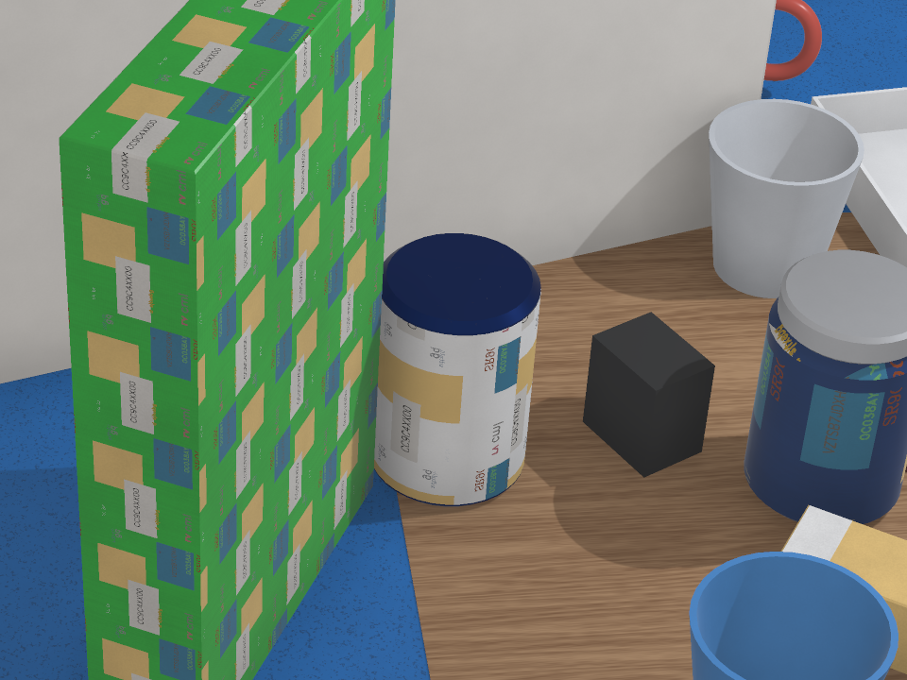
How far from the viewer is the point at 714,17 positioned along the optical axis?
124.0 centimetres

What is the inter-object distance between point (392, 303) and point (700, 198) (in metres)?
0.29

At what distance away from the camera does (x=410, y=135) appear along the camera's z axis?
3.952 feet

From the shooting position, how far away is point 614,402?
3.816ft

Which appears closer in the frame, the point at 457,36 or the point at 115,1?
the point at 115,1

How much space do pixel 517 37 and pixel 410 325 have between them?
19.2 centimetres

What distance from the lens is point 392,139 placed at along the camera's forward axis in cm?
120.1

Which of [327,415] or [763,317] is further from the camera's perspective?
[763,317]

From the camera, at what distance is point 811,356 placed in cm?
108.5

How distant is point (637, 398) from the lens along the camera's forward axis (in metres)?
1.15

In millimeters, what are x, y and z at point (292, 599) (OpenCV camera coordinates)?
(-71, 114, 1071)

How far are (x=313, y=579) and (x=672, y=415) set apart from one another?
18.9 cm

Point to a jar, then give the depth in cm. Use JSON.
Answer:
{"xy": [832, 389], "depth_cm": 108.5}

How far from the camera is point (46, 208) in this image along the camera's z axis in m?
1.14

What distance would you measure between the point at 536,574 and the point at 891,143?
1.387 feet

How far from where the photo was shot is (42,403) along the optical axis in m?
1.18

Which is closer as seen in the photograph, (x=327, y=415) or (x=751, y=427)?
(x=327, y=415)

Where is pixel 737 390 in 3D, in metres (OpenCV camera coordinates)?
(0.142, 0.025, 1.219)

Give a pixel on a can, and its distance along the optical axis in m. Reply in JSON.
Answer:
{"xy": [454, 368], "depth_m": 1.083}
